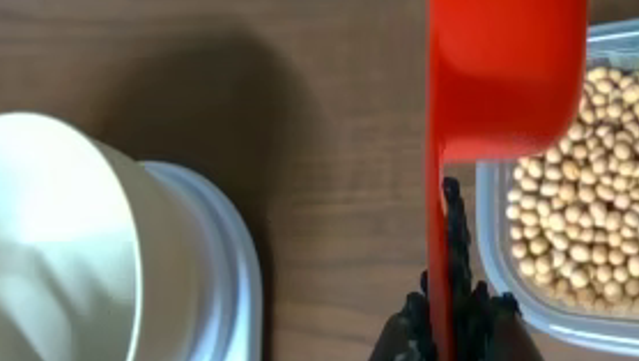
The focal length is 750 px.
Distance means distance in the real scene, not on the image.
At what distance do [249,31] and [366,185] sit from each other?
0.121m

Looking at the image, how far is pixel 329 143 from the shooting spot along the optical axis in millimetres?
401

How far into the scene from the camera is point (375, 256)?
0.380 metres

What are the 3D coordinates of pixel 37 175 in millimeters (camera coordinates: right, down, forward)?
(-140, -4, 402)

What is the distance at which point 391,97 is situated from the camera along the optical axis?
0.387 metres

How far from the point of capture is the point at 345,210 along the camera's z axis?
0.392m

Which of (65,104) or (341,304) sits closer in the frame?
(341,304)

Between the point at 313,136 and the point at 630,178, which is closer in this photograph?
the point at 630,178

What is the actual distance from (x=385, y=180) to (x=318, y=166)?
0.131 ft

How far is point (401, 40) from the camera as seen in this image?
38.8 cm

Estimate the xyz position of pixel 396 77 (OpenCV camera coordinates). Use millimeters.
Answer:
(41, -54, 387)

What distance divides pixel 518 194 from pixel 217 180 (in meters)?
0.202

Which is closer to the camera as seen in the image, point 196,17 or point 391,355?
point 391,355

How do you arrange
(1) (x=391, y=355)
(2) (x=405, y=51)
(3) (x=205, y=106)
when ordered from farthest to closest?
(3) (x=205, y=106) → (2) (x=405, y=51) → (1) (x=391, y=355)

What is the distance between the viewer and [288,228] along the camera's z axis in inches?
16.01

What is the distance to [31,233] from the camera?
16.88 inches

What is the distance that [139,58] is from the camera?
18.71 inches

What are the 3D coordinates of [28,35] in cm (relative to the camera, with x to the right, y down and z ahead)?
(-19.3, -9.9, 52.6)

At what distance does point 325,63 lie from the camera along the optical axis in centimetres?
40.9

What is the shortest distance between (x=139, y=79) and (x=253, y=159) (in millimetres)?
102

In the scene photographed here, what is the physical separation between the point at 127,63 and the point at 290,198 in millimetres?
150

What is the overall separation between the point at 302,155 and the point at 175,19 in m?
0.129

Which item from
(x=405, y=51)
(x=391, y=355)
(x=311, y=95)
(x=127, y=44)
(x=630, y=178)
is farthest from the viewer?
(x=127, y=44)
